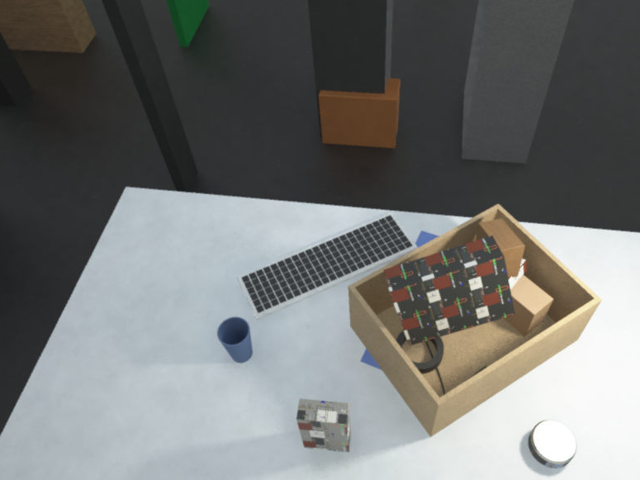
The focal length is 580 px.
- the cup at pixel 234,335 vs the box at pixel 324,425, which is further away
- the cup
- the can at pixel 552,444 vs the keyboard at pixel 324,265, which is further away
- the keyboard
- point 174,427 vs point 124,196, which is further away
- point 124,196
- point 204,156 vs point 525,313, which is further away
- point 204,156
